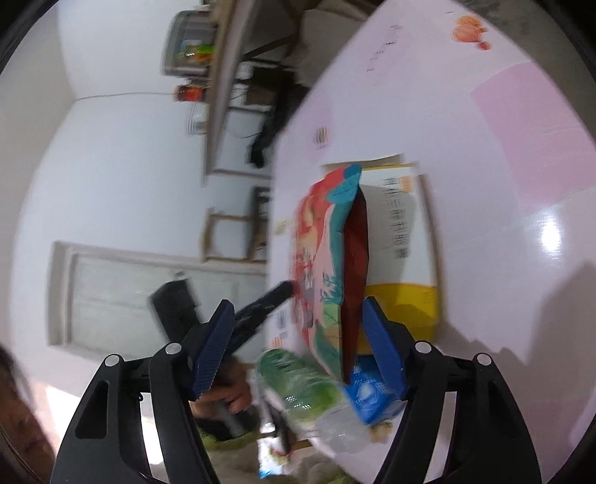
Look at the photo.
Between the point at (x=447, y=208) and the point at (x=232, y=270), what's closest to the camera?
=> the point at (x=447, y=208)
How far off is the point at (x=201, y=220) from the point at (x=121, y=331)?
=> 115.1 cm
which is deeper the point at (x=201, y=220) or the point at (x=185, y=309)
=> the point at (x=201, y=220)
is the point at (x=121, y=331) further away than 240 cm from cam
=> no
How far does the camera sit from the point at (x=386, y=191)?
=> 13.8 cm
Q: distance between the point at (x=447, y=208) and the point at (x=232, y=270)?
=> 177.2 cm
